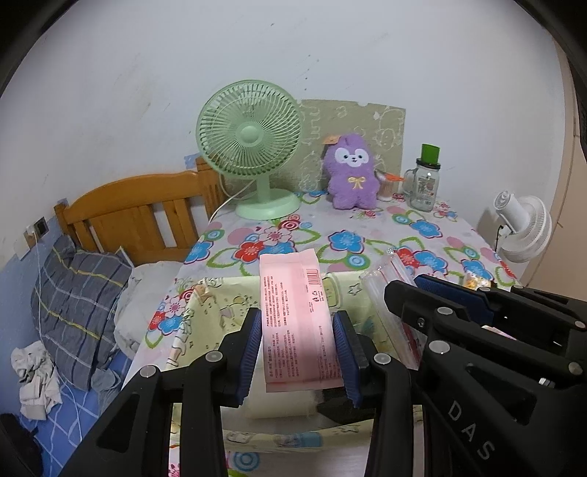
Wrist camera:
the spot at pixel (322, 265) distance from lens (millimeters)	391
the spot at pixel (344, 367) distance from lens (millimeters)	87
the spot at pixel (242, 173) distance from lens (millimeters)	456
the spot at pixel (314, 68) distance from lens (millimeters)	465
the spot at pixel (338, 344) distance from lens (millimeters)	106
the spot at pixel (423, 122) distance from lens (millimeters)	537
